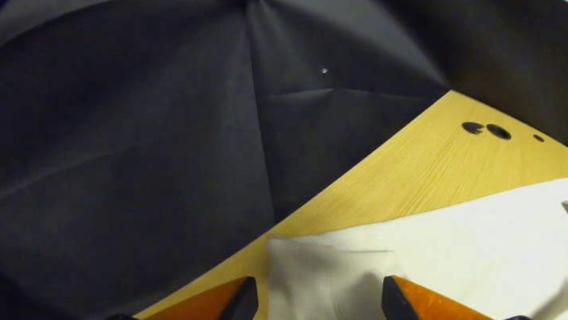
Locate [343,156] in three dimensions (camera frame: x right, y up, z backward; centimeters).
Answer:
(15.1, 1.0, -62.9)

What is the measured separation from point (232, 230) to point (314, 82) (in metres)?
0.437

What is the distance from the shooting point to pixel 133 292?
1.644 ft

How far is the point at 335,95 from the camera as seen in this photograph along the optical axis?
561 mm

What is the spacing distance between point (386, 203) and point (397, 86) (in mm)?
404

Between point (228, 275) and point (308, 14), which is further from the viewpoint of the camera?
point (308, 14)

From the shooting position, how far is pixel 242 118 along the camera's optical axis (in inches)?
20.52

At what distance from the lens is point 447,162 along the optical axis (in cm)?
28.6

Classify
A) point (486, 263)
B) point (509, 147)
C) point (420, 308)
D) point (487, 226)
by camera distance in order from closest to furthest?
point (420, 308) < point (486, 263) < point (487, 226) < point (509, 147)

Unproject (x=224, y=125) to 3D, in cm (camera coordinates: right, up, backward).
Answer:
(-12.3, 8.0, -51.2)

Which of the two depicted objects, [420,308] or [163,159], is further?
[163,159]

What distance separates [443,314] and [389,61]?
553 millimetres

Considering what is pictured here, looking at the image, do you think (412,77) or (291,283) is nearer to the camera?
(291,283)

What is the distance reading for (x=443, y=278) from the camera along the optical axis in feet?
0.518

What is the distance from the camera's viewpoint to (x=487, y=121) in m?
0.373

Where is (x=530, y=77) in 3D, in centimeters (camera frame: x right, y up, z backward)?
(46.7, 19.8, -29.4)

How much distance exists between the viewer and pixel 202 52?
0.435 m

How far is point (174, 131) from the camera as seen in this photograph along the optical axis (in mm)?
465

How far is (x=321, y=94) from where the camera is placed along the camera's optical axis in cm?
55.5

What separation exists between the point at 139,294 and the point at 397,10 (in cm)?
99.3

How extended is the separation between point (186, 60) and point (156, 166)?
0.777ft

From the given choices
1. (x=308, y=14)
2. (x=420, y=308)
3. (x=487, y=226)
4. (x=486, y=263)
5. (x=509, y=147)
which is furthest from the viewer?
(x=308, y=14)

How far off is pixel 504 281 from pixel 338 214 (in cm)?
18.4
